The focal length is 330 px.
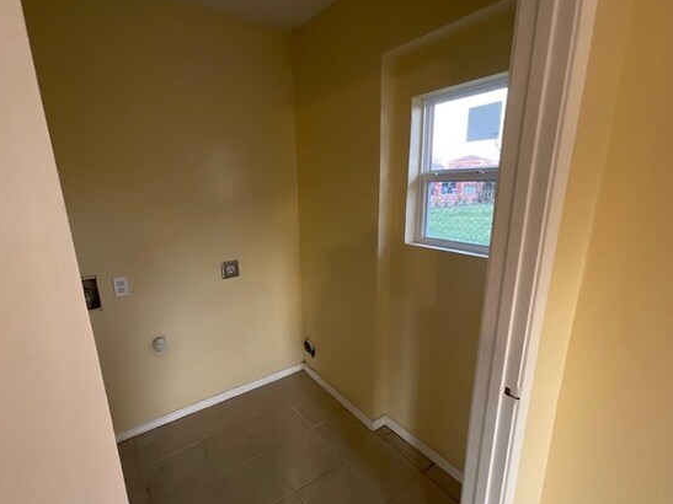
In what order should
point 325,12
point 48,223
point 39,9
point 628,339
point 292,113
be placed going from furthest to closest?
point 292,113 > point 325,12 > point 39,9 > point 628,339 > point 48,223

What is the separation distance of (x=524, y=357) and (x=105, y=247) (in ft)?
6.29

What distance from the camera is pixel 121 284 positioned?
1771mm

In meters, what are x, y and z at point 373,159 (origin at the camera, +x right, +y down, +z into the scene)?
(0.18, -0.47, 1.73)

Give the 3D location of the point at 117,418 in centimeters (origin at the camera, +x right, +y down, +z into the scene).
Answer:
(-130, 99, 187)

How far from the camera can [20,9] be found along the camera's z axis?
0.36 metres

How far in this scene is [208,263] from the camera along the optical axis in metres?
2.06

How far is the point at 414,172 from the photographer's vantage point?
169cm

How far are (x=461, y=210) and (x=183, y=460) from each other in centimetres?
201

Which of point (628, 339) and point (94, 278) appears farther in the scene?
point (94, 278)

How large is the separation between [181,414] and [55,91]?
76.7 inches

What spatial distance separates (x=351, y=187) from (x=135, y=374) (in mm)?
1684

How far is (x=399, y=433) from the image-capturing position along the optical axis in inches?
79.6

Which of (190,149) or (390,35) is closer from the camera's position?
(390,35)

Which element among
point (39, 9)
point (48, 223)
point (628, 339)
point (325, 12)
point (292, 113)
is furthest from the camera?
point (292, 113)

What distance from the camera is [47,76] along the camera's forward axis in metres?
1.45

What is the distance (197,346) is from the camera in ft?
6.96

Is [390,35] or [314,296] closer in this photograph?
[390,35]

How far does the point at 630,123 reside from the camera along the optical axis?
2.74 ft

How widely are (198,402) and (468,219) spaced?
2.05 metres

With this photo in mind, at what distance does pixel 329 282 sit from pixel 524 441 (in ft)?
4.61

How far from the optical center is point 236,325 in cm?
228

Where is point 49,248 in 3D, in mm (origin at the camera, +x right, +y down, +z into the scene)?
(-371, -3, 411)
